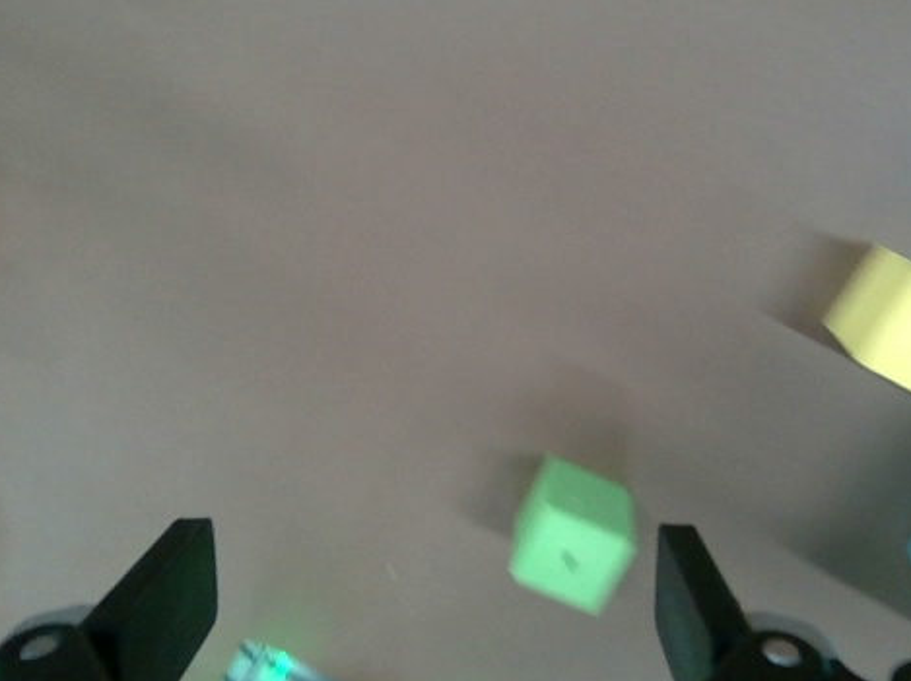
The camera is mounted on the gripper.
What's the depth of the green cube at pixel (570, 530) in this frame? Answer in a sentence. From the lens, the green cube at pixel (570, 530) is about 477 millimetres away.
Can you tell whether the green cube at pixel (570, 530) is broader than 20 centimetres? nope
